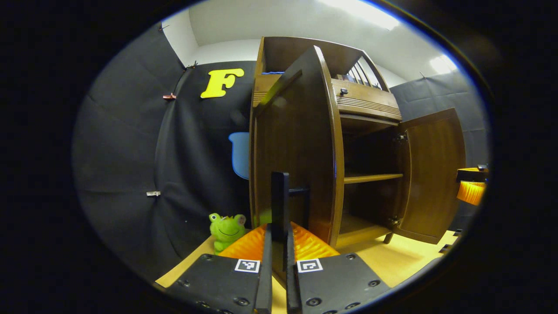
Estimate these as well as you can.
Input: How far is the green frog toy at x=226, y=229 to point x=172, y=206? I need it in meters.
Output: ~0.528 m
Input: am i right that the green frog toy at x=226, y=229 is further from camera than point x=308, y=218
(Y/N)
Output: Y
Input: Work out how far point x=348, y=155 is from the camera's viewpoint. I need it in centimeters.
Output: ~75.9 cm
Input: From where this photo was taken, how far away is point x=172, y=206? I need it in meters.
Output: ~0.641 m
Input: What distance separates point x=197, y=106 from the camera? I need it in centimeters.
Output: ~75.7 cm
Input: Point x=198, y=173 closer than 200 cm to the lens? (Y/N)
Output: Y
